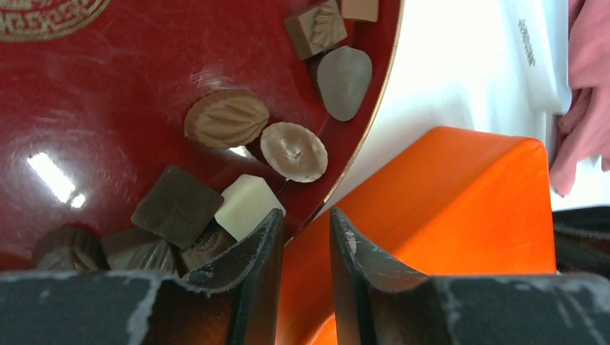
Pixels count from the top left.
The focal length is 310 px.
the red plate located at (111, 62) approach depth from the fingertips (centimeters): 2.8
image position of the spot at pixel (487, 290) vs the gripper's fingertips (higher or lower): lower
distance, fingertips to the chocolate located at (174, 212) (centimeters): 5.8
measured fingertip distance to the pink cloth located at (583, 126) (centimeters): 29.0
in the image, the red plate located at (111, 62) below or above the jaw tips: above
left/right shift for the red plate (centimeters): left 7.4
